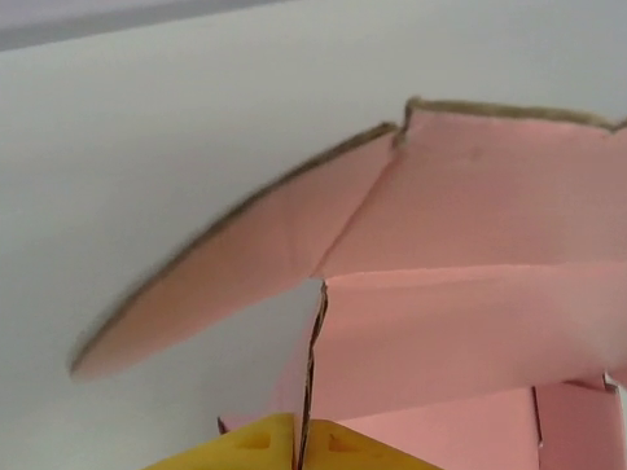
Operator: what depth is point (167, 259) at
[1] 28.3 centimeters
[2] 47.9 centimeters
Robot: 1
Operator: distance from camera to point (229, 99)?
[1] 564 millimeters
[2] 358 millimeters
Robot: 2
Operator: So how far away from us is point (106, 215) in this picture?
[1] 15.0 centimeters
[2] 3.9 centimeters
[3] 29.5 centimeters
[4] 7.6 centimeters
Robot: 3
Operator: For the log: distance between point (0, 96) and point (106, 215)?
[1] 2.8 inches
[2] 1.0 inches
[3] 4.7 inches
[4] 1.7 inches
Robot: 3
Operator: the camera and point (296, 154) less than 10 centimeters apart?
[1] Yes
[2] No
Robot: 2
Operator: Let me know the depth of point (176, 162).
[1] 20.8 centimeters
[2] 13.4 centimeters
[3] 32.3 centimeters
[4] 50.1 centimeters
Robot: 3
